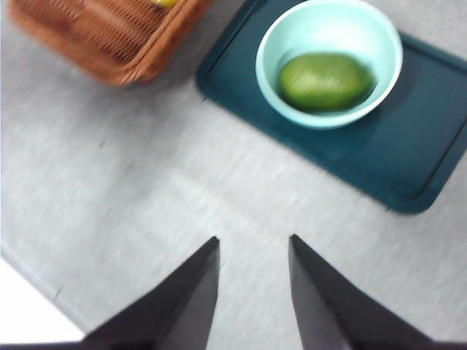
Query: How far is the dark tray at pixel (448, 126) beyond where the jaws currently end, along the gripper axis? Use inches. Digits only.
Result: 8.3
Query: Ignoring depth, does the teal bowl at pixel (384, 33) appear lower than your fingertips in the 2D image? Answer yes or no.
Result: No
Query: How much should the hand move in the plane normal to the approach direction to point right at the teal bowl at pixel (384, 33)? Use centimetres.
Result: right by 11.3, then up by 6.8
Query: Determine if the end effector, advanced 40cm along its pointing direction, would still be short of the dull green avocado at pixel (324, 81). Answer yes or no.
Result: No
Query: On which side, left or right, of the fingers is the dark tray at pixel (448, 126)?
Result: right
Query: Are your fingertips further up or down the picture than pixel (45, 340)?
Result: Up
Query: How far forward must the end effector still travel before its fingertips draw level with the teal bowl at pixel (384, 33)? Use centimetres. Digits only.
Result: 21.6
